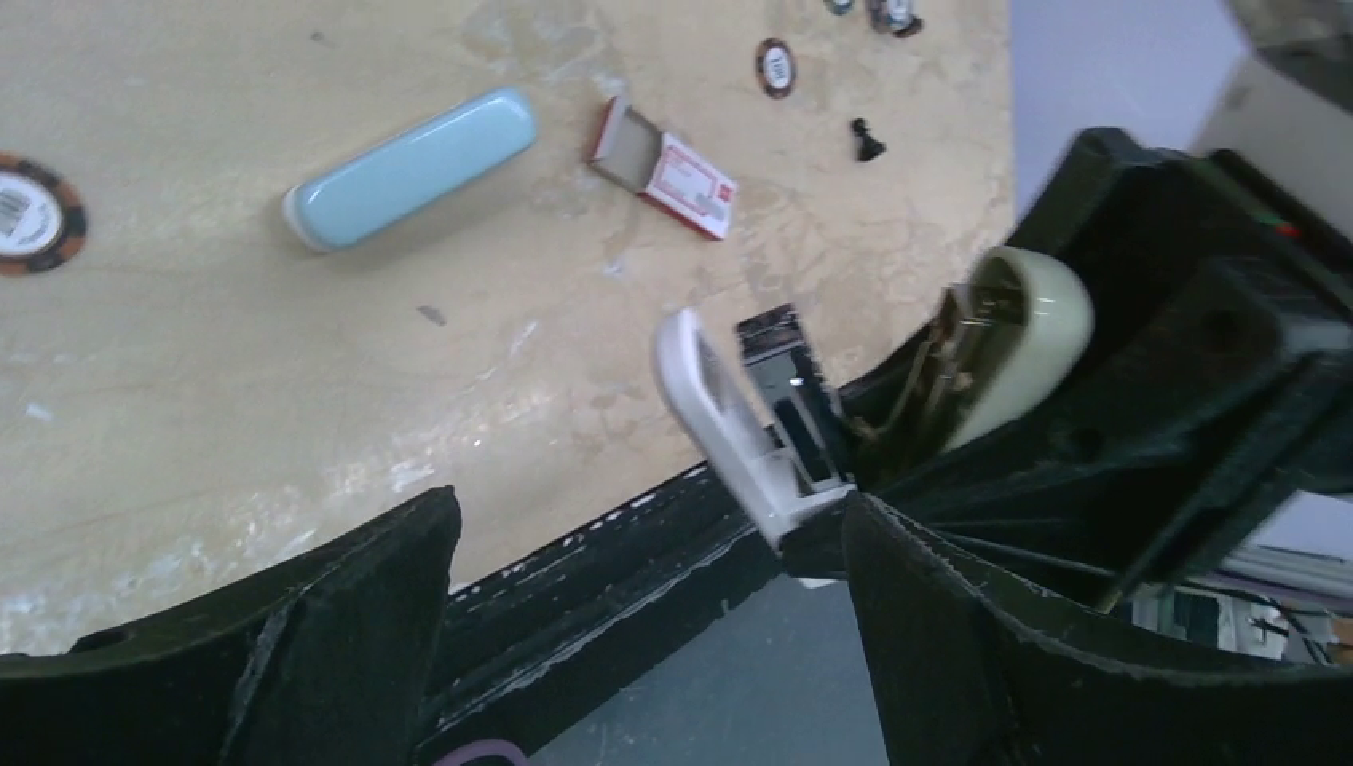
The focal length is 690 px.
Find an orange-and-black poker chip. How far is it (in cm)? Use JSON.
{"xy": [43, 222], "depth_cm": 23.4}
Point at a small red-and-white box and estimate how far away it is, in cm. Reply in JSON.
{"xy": [645, 160], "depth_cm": 40.3}
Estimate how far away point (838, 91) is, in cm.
52.7
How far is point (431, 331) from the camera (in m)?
0.332
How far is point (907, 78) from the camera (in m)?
0.590
